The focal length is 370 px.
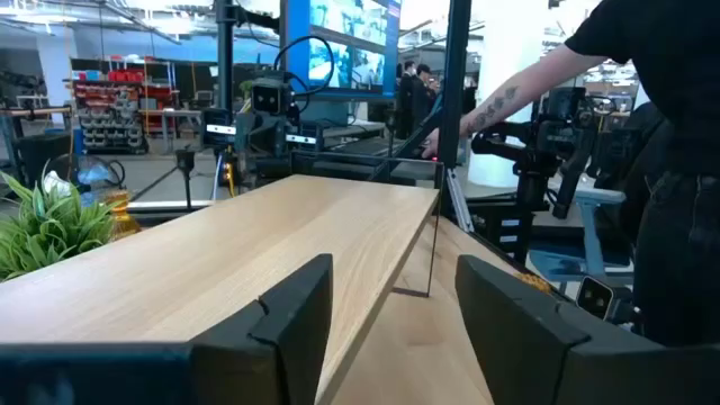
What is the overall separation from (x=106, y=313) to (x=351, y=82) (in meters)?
1.35

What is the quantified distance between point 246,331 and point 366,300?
0.15 m

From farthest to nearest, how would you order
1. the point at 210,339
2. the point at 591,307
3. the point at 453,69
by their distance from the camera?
the point at 453,69 → the point at 591,307 → the point at 210,339

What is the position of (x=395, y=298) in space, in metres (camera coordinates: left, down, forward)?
(-0.043, 0.121, 0.479)

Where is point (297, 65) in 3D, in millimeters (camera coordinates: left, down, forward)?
(207, -446, 1151)

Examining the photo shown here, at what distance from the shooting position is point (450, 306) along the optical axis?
0.47 meters

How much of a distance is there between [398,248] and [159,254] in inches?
6.62

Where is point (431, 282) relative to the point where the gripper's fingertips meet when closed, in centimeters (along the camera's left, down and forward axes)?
(-8.8, 9.0, 41.3)

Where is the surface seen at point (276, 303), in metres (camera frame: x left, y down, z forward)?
(0.018, 0.020, 0.074)

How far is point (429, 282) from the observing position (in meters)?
0.52

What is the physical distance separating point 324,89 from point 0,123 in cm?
430.0

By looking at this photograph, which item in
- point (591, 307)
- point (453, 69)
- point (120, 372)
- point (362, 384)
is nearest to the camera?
point (120, 372)

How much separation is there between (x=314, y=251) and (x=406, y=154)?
632 millimetres

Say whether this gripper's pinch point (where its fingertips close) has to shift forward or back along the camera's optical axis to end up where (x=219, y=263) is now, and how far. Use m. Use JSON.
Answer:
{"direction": "forward", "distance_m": 0.123}

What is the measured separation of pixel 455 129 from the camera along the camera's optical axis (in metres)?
0.82

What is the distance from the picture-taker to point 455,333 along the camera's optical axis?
0.41m

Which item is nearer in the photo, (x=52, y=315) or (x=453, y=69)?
(x=52, y=315)

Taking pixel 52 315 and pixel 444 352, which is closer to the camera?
pixel 52 315

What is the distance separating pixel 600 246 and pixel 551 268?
0.21 m

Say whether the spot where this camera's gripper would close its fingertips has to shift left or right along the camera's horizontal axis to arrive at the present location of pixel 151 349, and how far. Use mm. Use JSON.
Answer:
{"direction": "left", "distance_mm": 31}

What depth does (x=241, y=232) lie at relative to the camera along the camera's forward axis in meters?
0.29

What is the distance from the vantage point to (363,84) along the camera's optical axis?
58.83 inches

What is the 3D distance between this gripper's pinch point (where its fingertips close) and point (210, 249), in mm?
189

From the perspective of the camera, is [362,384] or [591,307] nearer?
[362,384]

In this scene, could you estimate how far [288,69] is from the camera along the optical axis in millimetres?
1125

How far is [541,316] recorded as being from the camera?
68 millimetres

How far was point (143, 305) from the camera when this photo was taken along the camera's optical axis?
7.20 inches
